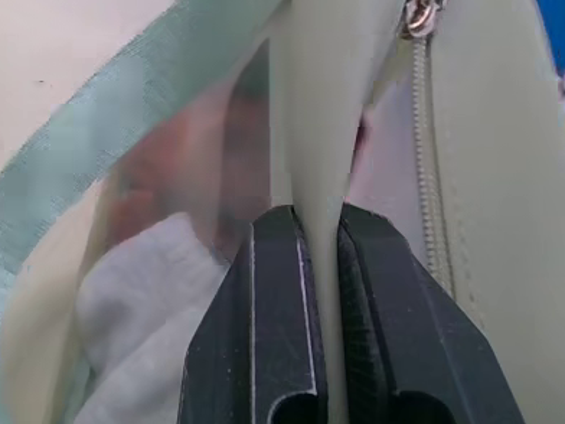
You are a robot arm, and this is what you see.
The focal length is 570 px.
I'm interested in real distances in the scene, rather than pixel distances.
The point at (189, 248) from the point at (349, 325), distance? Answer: Approximately 0.090 metres.
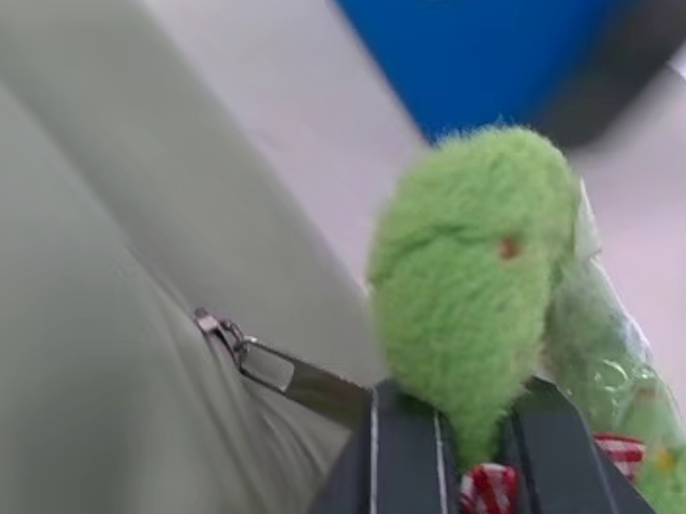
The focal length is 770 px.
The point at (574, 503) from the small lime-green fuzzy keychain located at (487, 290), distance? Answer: Approximately 0.023 metres.
